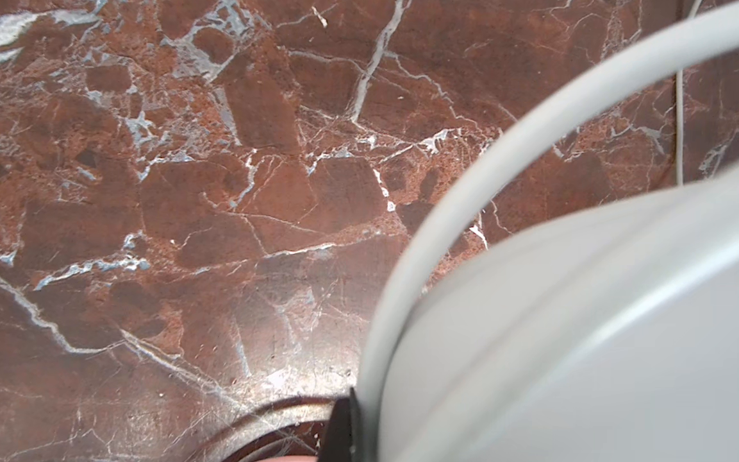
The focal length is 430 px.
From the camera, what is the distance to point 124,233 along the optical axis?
0.234 metres

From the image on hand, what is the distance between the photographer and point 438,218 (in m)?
0.078

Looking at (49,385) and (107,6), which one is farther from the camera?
(49,385)

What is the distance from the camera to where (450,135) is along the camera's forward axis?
0.270 m

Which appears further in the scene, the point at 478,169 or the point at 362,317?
the point at 362,317

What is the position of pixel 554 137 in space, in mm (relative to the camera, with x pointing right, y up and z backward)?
(30, 15, -70)

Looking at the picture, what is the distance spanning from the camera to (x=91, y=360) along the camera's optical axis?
0.246 metres

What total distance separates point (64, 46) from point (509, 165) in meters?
0.232

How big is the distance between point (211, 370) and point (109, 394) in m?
0.055

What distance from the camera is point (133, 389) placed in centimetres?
25.7

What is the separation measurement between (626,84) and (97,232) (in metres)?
0.248

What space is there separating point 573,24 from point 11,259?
0.353 metres

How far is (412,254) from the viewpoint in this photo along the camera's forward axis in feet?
0.267

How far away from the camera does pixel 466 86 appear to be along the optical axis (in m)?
0.265

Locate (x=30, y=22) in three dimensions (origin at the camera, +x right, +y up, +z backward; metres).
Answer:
(-0.165, 0.095, -0.198)

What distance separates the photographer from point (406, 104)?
0.846ft

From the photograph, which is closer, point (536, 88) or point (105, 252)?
point (105, 252)

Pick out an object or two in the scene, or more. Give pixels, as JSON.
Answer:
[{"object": "white band wires", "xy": [519, 140]}]
